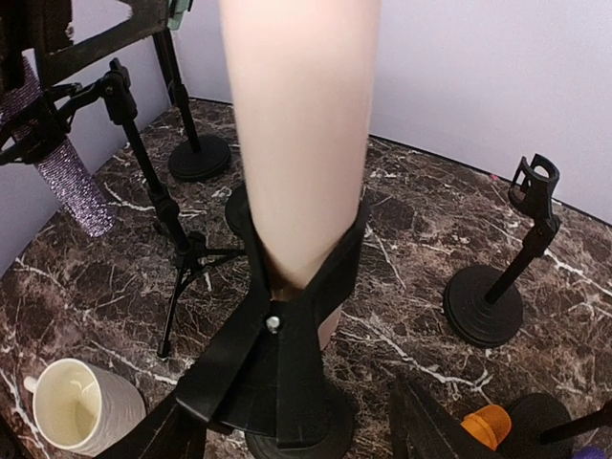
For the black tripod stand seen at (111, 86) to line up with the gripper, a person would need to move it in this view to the right.
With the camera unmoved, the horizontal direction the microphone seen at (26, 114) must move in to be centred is right.
